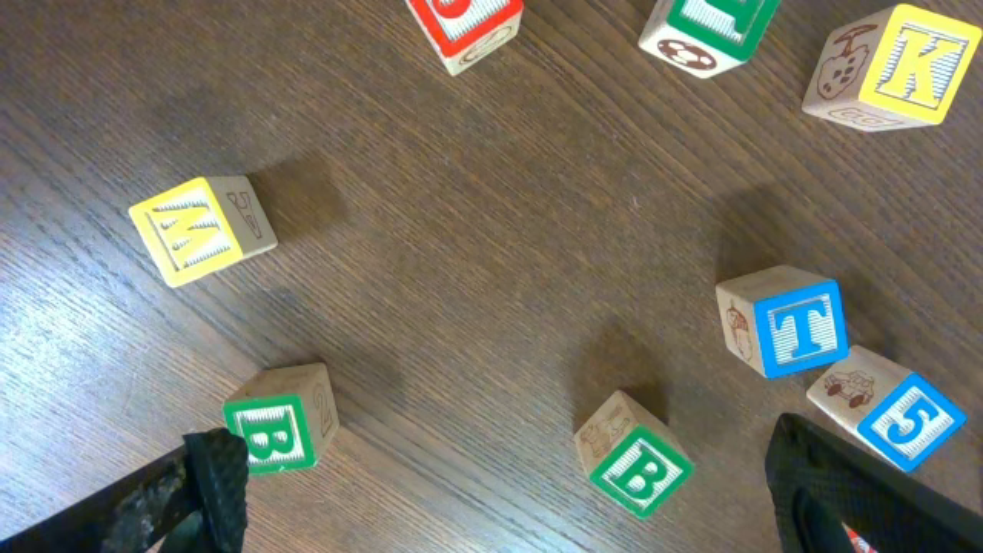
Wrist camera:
how should the end effector move to reach the green-faced block near 636,463, relative to itself
I need it in cm. Roughly is fine.
Answer: right: 5, down: 7, forward: 7
The blue-printed cube near 779,304 left of the gripper? (Y/N)
Answer: N.
What is the forward (approach-axis) distance from the jaw tips to the blue-printed cube near 779,304 (cm)? Roughly is fine.
Answer: 8
